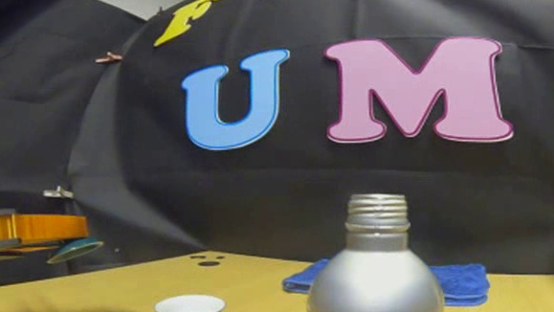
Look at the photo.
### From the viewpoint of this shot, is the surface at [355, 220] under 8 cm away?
No

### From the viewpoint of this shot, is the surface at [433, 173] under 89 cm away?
Yes

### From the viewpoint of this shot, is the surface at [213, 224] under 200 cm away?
Yes

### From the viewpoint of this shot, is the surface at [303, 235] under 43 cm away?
No

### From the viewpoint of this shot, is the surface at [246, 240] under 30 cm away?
No

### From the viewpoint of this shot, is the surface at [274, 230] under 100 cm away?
Yes

